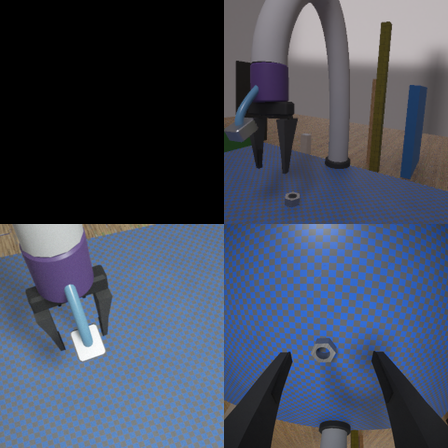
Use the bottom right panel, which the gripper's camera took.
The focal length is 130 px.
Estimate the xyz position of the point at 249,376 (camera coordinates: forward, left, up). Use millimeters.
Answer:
(254, 199, -94)

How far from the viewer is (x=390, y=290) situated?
0.161 meters

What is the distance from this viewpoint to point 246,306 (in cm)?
18.0

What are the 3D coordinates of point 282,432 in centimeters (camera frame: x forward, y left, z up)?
(182.4, 94.2, -172.0)

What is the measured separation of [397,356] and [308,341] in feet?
0.482

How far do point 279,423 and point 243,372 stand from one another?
77.93 inches

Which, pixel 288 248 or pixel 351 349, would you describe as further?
pixel 351 349

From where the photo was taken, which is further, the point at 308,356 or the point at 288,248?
the point at 308,356

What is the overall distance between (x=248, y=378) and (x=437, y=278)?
41.4cm

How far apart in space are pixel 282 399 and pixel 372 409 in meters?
0.216

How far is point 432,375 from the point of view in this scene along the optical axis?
22.4 cm

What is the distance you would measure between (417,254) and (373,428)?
43.0 centimetres

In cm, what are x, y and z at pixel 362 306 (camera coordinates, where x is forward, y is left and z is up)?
(17.3, -3.6, 4.0)

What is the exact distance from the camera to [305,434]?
173.8 cm

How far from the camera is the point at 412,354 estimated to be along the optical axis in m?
0.203

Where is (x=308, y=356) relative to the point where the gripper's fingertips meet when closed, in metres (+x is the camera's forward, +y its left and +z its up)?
(0.113, 0.042, -0.018)

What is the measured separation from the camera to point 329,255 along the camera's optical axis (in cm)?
14.6

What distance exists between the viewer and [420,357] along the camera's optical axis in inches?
8.05

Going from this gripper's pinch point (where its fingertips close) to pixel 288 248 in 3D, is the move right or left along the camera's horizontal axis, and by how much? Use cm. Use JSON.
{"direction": "left", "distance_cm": 5.8}

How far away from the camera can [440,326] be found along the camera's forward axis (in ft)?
0.580

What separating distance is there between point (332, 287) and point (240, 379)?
0.308 metres

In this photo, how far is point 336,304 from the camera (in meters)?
0.174

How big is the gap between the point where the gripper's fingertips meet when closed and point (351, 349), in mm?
106
